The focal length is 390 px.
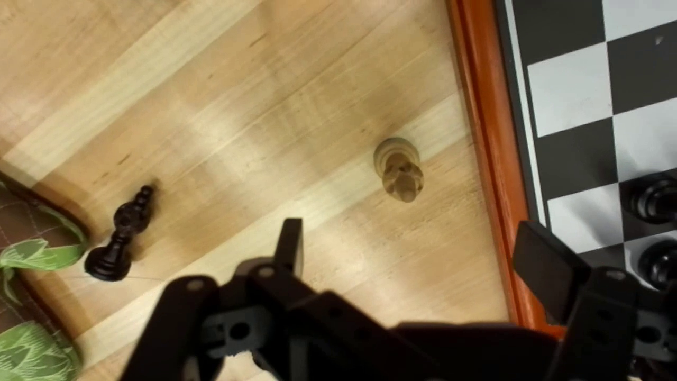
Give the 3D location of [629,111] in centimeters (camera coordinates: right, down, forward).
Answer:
(15.7, -4.3, 21.0)

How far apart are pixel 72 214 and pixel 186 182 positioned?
8.9cm

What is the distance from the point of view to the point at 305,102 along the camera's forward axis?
0.24m

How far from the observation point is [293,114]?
0.24 meters

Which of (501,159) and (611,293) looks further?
(501,159)

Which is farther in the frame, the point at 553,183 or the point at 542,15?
the point at 553,183

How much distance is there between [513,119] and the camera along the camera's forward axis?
21.5 centimetres

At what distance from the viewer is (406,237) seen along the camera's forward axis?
26.2cm

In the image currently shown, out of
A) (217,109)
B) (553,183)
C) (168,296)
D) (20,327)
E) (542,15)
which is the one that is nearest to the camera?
(168,296)

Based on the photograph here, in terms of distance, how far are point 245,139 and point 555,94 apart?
18.2 centimetres

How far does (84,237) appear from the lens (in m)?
0.27

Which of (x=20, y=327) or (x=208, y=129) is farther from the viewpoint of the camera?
(x=20, y=327)

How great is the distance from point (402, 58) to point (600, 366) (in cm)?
19.1

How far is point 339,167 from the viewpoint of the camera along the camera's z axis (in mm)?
251

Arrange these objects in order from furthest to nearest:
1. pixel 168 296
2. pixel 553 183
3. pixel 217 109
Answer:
pixel 217 109 → pixel 553 183 → pixel 168 296

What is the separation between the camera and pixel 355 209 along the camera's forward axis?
0.848 feet

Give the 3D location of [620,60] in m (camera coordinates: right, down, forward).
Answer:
(0.147, -0.068, 0.202)

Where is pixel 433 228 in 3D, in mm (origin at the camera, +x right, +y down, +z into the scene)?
(63, 25, 258)

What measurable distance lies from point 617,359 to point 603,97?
0.587ft

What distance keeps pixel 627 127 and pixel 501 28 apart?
8.9cm

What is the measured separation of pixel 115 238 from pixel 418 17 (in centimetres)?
23.7

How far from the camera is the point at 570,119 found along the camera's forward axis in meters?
0.21

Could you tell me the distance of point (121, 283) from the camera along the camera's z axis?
29.1cm
